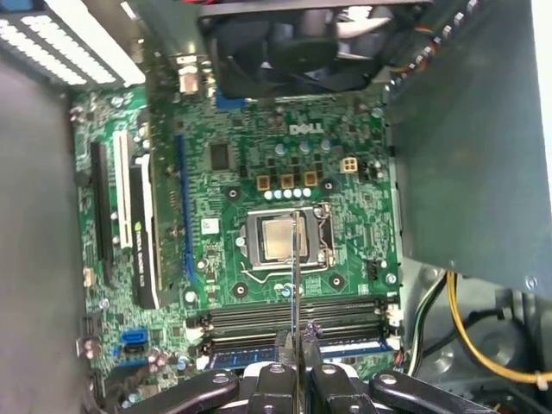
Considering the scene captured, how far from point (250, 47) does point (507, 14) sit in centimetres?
11.6

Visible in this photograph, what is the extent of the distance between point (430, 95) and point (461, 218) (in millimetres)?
81

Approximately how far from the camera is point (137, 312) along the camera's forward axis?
0.858ft

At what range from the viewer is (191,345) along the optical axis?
0.813 feet

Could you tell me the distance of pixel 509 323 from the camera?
0.282 metres

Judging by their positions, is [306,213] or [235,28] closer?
[235,28]

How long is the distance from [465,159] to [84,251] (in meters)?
0.267

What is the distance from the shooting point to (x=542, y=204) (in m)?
0.134

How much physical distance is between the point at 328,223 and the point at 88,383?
213mm

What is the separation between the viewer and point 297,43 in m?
0.159

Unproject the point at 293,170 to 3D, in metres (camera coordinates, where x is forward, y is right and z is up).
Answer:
(0.268, 0.015, 0.032)

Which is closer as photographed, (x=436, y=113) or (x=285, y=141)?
(x=436, y=113)

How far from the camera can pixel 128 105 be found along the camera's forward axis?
265mm

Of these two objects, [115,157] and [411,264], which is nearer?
[115,157]

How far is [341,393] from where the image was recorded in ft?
0.302

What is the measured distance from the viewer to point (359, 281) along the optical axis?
26.9 cm

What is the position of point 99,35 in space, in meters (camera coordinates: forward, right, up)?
(0.192, -0.099, 0.100)

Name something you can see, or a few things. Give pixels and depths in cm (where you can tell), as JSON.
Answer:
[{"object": "ram", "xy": [293, 276]}, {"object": "case fan", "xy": [302, 44], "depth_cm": 15.9}]
